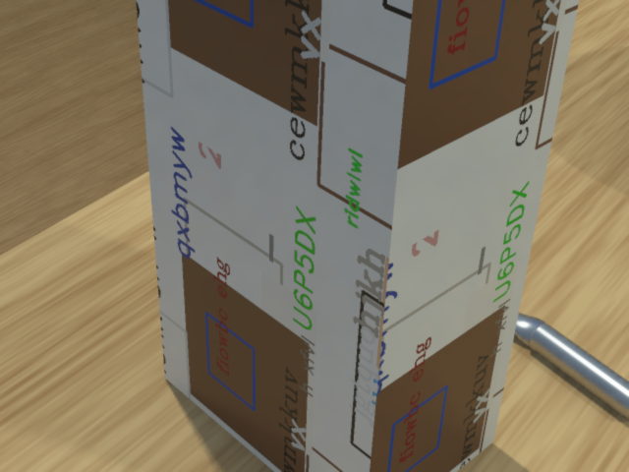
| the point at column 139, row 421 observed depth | 33cm. |
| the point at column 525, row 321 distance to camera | 37cm. |
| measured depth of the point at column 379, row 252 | 23cm. |
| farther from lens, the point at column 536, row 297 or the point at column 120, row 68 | The point at column 120, row 68. |
